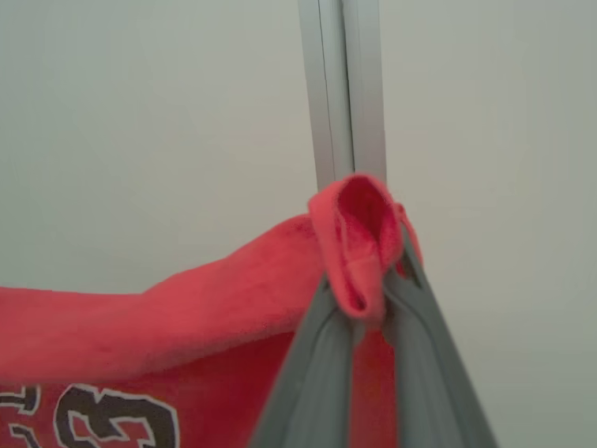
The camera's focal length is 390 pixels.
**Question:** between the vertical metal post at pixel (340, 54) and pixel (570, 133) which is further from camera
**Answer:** I'd go with the vertical metal post at pixel (340, 54).

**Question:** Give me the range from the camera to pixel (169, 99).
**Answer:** Roughly 41.5 cm from the viewpoint.

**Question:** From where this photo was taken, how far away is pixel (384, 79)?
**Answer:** Somewhere near 32.7 cm.

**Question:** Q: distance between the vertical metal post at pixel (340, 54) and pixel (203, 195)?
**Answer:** Straight line: 20.3 cm.

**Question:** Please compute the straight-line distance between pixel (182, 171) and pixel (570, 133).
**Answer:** They're about 37.6 cm apart.

